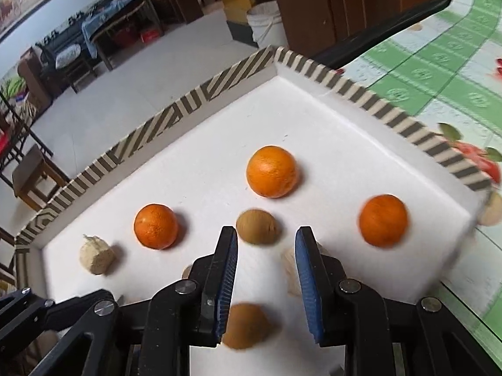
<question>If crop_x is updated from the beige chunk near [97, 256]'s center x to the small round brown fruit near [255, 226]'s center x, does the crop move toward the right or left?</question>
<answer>Right.</answer>
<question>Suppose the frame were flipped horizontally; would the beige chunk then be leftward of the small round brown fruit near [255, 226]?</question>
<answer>No.</answer>
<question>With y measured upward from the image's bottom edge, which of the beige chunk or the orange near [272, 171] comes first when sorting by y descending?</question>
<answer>The orange.</answer>
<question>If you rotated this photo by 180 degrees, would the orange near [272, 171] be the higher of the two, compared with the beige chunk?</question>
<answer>No.</answer>
